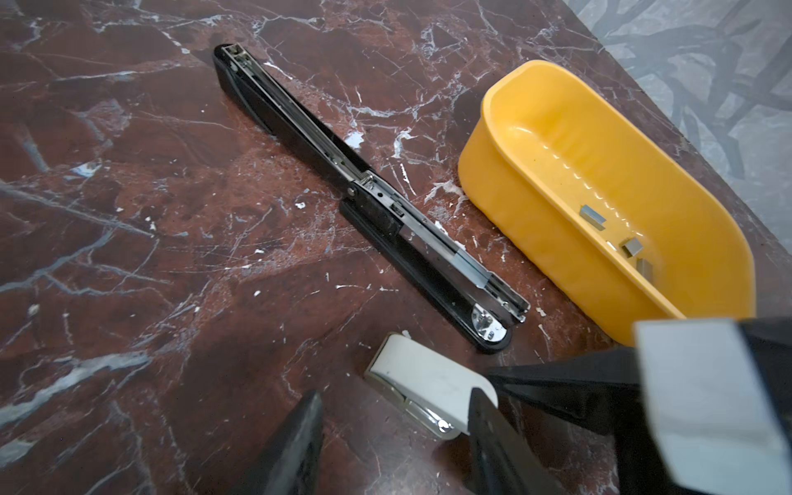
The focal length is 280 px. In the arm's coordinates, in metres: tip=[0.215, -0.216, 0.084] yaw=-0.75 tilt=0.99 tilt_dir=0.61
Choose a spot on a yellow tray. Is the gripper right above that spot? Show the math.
Yellow tray: pixel (535, 223)
Spot straight below the gripper: (351, 407)
Offset right in the picture ≈ 0.124 m
Offset up in the picture ≈ 0.112 m
Picture right, in the arm's axes = (cos(yaw), sin(yaw)) = (cos(-0.75), sin(-0.75)) = (0.732, -0.682)
Picture up, in the arm's axes = (-sin(yaw), cos(yaw)) = (0.682, 0.732)
Move = offset right · picture right + offset up · picture up = 0.124 · (0.732, -0.682) + 0.112 · (0.682, 0.732) = (0.167, -0.003) m
Target = tip + move = (0.215, -0.216) + (0.167, -0.003) = (0.382, -0.219) m
Distance to move = √(0.167² + (-0.003)²) = 0.167 m
Lined up (within 0.02 m)? 0.167 ≥ 0.02, so no
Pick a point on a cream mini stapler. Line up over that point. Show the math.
Cream mini stapler: pixel (428, 382)
Spot straight below the gripper: (351, 407)
Offset right in the picture ≈ 0.029 m
Offset up in the picture ≈ 0.009 m
Picture right, in the arm's axes = (cos(yaw), sin(yaw)) = (cos(-0.75), sin(-0.75)) = (0.732, -0.682)
Picture up, in the arm's axes = (-sin(yaw), cos(yaw)) = (0.682, 0.732)
Move = offset right · picture right + offset up · picture up = 0.029 · (0.732, -0.682) + 0.009 · (0.682, 0.732) = (0.027, -0.013) m
Target = tip + move = (0.215, -0.216) + (0.027, -0.013) = (0.242, -0.229) m
Distance to move = √(0.027² + (-0.013)²) = 0.030 m
Lined up to begin with (within 0.02 m)? 0.030 ≥ 0.02, so no
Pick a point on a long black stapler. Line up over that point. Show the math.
Long black stapler: pixel (368, 201)
Spot straight below the gripper: (351, 407)
Offset right in the picture ≈ 0.000 m
Offset up in the picture ≈ 0.113 m
Picture right, in the arm's axes = (cos(yaw), sin(yaw)) = (cos(-0.75), sin(-0.75)) = (0.732, -0.682)
Picture up, in the arm's axes = (-sin(yaw), cos(yaw)) = (0.682, 0.732)
Move = offset right · picture right + offset up · picture up = 0.000 · (0.732, -0.682) + 0.113 · (0.682, 0.732) = (0.077, 0.083) m
Target = tip + move = (0.215, -0.216) + (0.077, 0.083) = (0.292, -0.133) m
Distance to move = √(0.077² + 0.083²) = 0.113 m
Lined up to begin with (within 0.02 m)? 0.113 ≥ 0.02, so no
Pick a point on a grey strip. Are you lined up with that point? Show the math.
Grey strip: pixel (469, 267)
Spot straight below the gripper: (351, 407)
Offset right in the picture ≈ 0.068 m
Offset up in the picture ≈ 0.075 m
Picture right, in the arm's axes = (cos(yaw), sin(yaw)) = (cos(-0.75), sin(-0.75)) = (0.732, -0.682)
Picture up, in the arm's axes = (-sin(yaw), cos(yaw)) = (0.682, 0.732)
Move = offset right · picture right + offset up · picture up = 0.068 · (0.732, -0.682) + 0.075 · (0.682, 0.732) = (0.101, 0.009) m
Target = tip + move = (0.215, -0.216) + (0.101, 0.009) = (0.316, -0.207) m
Distance to move = √(0.101² + 0.009²) = 0.101 m
Lined up (within 0.02 m)? 0.101 ≥ 0.02, so no
